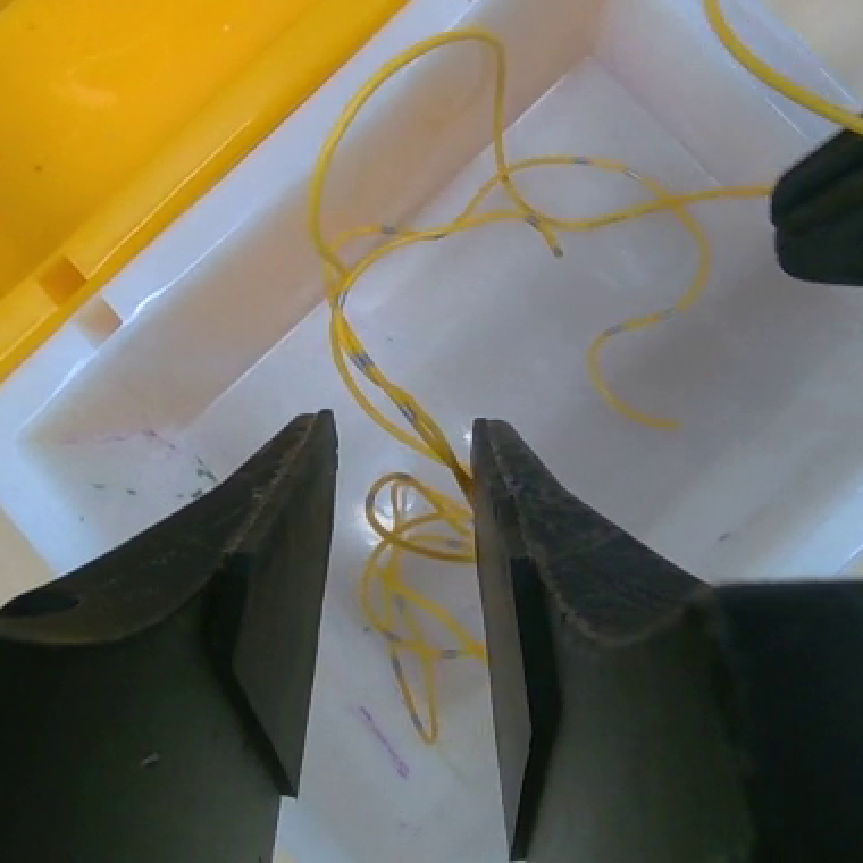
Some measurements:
The yellow bin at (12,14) sits seventeen centimetres from the gripper's fingertips.
